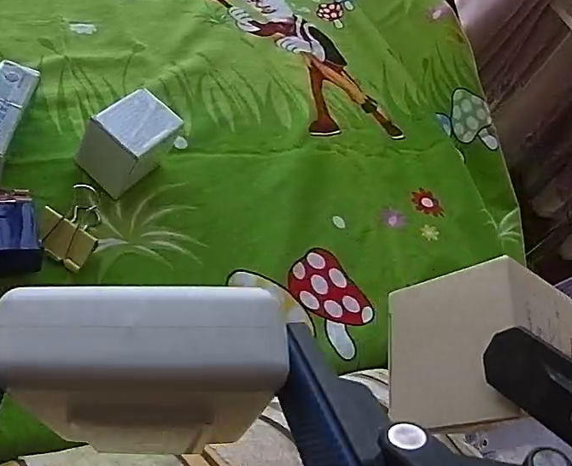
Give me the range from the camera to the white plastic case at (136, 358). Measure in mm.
Roughly 93 mm from the viewpoint.

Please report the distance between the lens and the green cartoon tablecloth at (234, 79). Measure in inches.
It's about 15.7 in away.

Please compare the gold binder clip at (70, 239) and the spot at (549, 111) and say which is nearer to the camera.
The gold binder clip at (70, 239) is closer.

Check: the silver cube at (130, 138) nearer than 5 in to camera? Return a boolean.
false

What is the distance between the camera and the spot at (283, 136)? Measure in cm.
It's 38.6 cm away.

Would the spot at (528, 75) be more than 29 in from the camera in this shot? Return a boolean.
true

